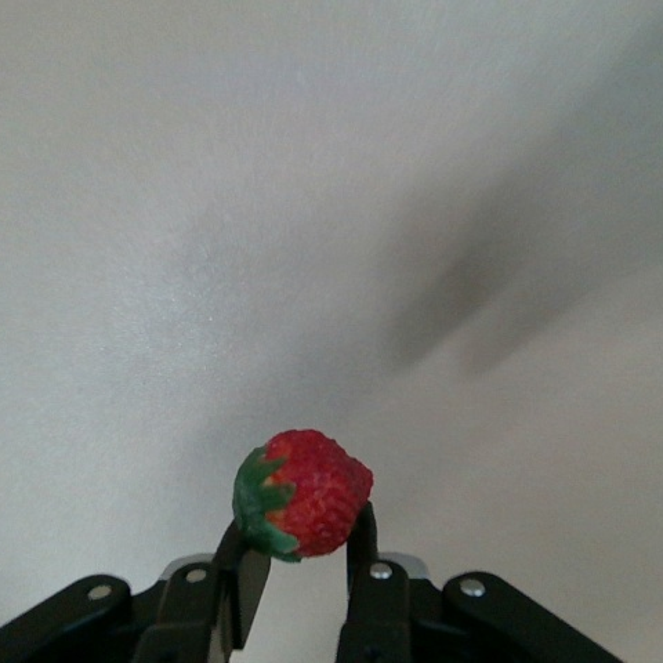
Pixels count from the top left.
Question: Tell me if the small red green-topped strawberry at (301, 491) would slide into a 6 centimeters opening without touching the sides.
Answer: Yes.

